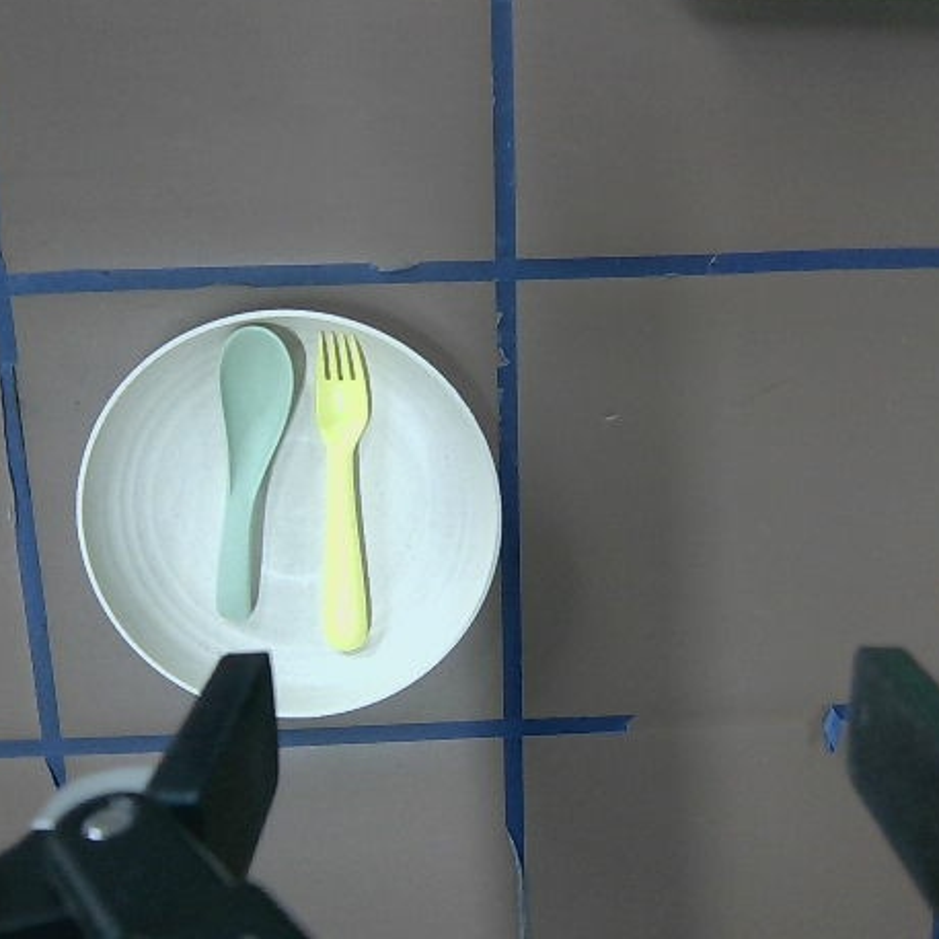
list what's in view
A plate, a spoon, a fork, blue tape lines and dark gripper fingers.
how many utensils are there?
two utensils
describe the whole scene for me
A round white plate holding a pale green spoon and a yellow fork sits on a brownish-grey surface. Blue tape marks the surface out in a rough grid. Dark gripper fingers show at the lower left and right edges.
How much more forward travel do the fingers need to be level with the yellow fork at (348,520)? (Unit: millimetres)
301
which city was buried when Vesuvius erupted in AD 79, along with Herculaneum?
Pompeii was buried in that eruption.
